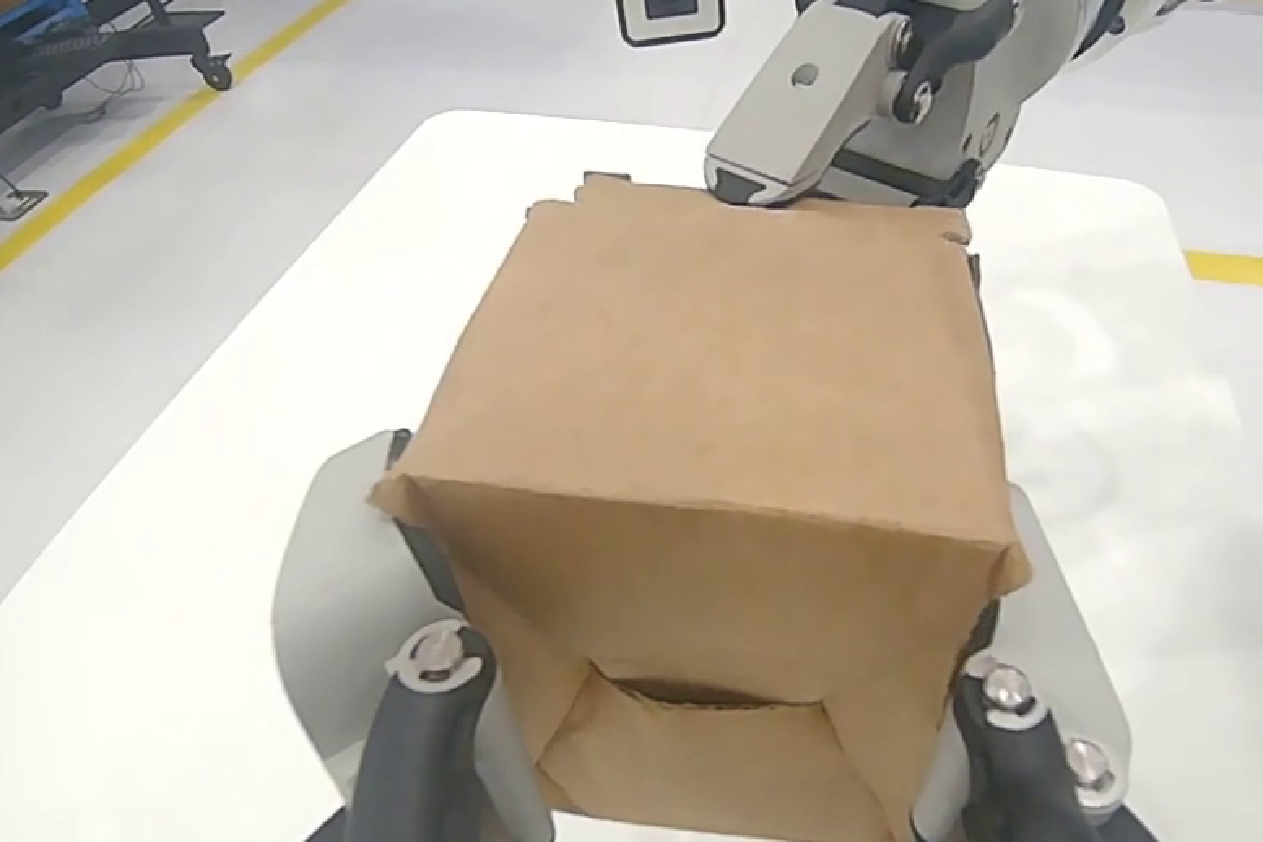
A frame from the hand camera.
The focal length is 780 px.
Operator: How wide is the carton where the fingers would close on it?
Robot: 8.0 centimetres
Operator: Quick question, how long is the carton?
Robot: 11.4 centimetres
